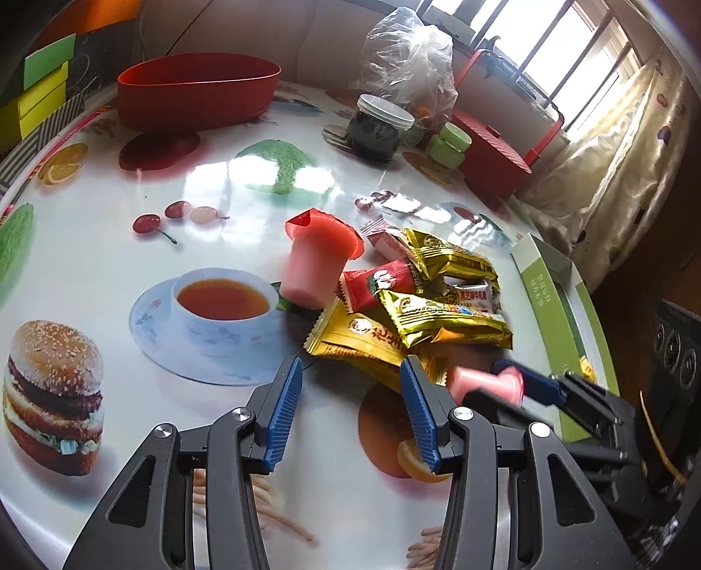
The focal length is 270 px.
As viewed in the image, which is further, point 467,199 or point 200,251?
point 467,199

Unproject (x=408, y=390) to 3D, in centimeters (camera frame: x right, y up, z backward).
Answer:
(2.4, -3.8, -10.0)

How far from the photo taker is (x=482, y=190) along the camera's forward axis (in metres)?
0.38

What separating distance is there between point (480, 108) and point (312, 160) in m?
0.50

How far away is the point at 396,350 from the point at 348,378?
0.03 m

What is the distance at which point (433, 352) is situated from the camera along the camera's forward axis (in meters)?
0.15

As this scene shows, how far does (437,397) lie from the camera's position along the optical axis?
3.40 inches

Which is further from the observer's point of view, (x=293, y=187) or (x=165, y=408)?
(x=293, y=187)

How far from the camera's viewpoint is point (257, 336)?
0.13 metres

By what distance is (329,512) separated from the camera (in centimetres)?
9.9

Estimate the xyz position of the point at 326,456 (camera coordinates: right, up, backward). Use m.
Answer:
(-0.011, -0.079, -0.114)

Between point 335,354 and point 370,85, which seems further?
point 370,85

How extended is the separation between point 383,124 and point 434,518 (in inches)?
13.71

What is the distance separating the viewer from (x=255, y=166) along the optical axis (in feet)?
0.67

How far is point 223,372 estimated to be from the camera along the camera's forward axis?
11.7cm

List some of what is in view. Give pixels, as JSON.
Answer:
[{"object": "glossy table", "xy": [110, 246]}]

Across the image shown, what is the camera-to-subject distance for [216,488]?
46mm

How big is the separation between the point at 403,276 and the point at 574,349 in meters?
0.20
